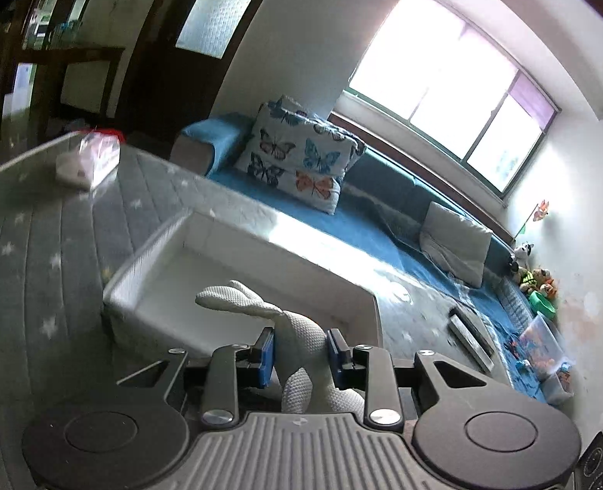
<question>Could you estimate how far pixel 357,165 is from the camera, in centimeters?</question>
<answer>177.4 centimeters from the camera.</answer>
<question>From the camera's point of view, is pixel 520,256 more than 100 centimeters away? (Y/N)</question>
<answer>Y</answer>
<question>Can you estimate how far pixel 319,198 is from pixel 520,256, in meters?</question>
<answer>It comes to 1.846 meters.</answer>
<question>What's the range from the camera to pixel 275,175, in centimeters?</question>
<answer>Pixel 275,175 sits about 148.3 centimeters away.</answer>
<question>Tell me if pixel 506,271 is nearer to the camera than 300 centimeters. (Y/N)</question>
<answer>Y</answer>
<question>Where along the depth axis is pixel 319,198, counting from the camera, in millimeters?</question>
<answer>Pixel 319,198 sits about 1520 millimeters away.</answer>
